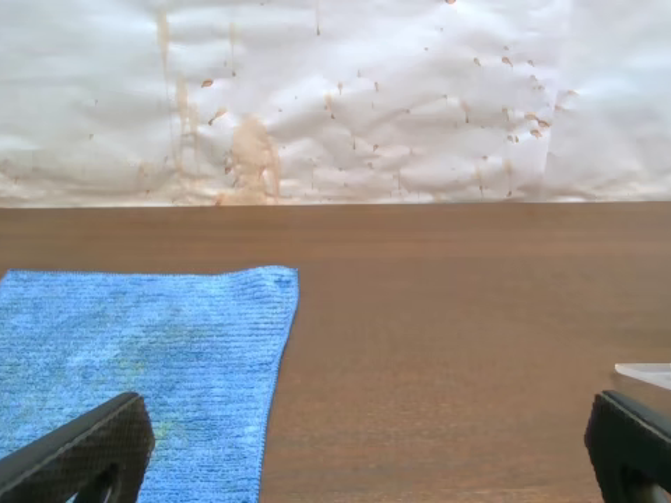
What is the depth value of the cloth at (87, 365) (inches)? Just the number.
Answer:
13.9
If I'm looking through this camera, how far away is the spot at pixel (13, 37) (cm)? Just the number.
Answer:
54.5
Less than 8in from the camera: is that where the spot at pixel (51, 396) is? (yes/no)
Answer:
no
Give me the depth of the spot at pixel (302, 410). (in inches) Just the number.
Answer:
12.3
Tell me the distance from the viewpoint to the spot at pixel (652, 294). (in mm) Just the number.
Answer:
419
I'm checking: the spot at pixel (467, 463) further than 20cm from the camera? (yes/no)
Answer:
yes
